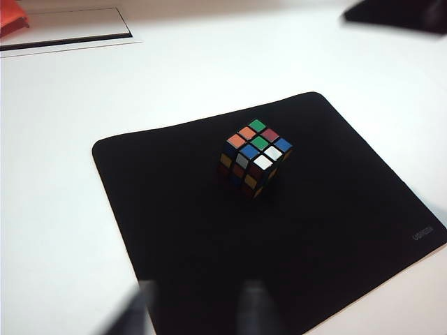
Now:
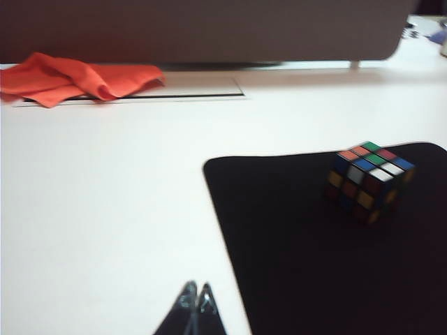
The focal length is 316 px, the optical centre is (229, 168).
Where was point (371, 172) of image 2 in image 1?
[254, 161]
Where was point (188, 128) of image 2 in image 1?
[68, 94]
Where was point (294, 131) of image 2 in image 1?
[189, 88]
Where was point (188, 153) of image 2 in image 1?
[73, 133]
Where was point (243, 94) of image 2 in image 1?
[130, 34]
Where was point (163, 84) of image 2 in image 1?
[29, 26]
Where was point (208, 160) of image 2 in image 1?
[96, 142]
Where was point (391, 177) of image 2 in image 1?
[271, 163]
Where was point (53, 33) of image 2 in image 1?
out of view
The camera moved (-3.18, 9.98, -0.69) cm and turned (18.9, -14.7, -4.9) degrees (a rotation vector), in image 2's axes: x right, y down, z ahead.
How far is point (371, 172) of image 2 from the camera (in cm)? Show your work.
Match in image 1: (254, 161)
Lens distortion: small
With the camera's turn undone = (254, 161) rotated by (-18.9, 14.7, 4.9) degrees = (339, 278)
Parallax in y = 278 - 172 = 106 px
Pixels from centre = 278 - 168 = 110 px
Depth = (focal length * move down - pixels from centre * move ahead) / parallax = (316 * 9.98 - 110 * (-0.69)) / 106 = (3153.68 - (-75.9)) / 106 = 3229.58 / 106 = 30.5 cm
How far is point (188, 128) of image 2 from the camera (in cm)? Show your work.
Match in image 1: (68, 94)
Lens distortion: small
With the camera's turn undone = (68, 94) rotated by (-18.9, 14.7, 4.9) degrees = (165, 193)
Parallax in y = 193 - 128 = 65 px
Pixels from centre = 193 - 168 = 25 px
Depth = (focal length * move down - pixels from centre * move ahead) / parallax = (316 * 9.98 - 25 * (-0.69)) / 65 = (3153.68 - (-17.25)) / 65 = 3170.93 / 65 = 48.8 cm
